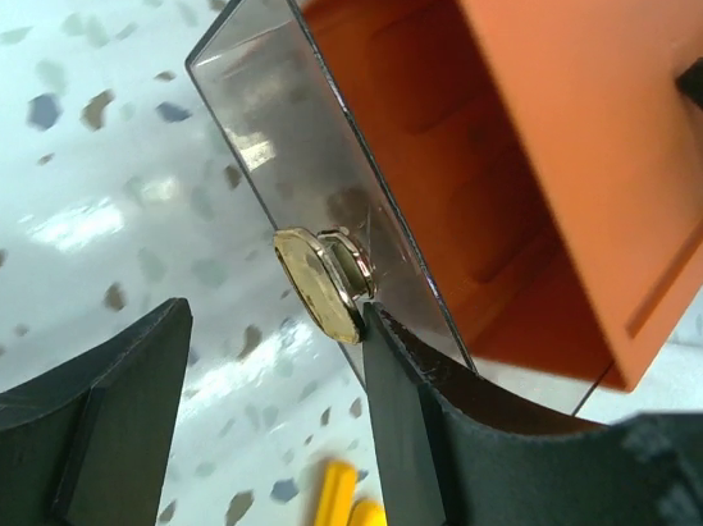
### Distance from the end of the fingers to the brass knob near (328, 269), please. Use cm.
Roughly 2.2 cm

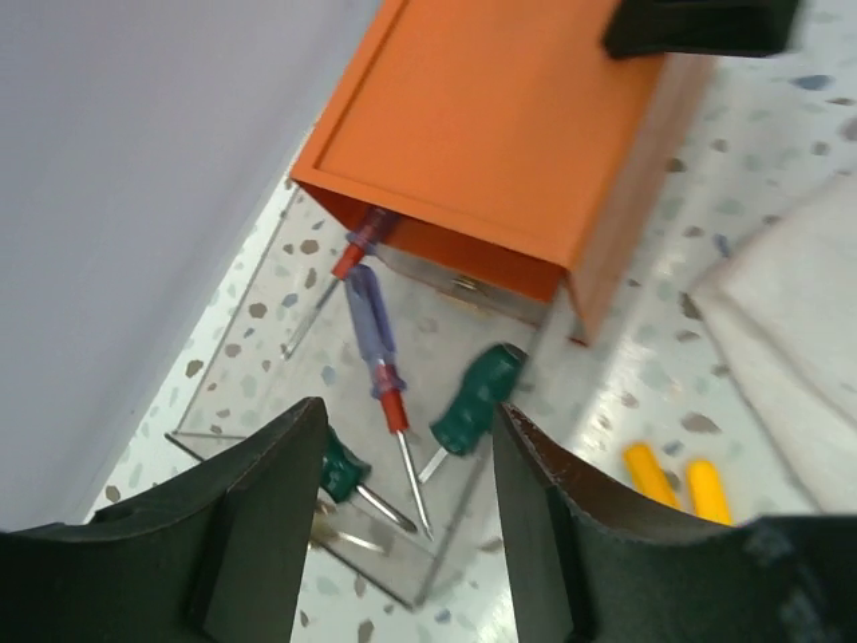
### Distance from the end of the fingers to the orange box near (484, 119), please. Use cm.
Roughly 16.5 cm

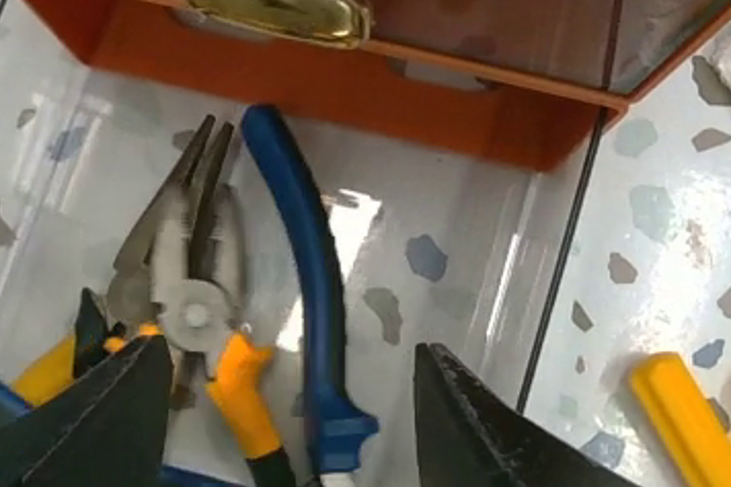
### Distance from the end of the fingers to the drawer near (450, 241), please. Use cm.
Roughly 12.4 cm

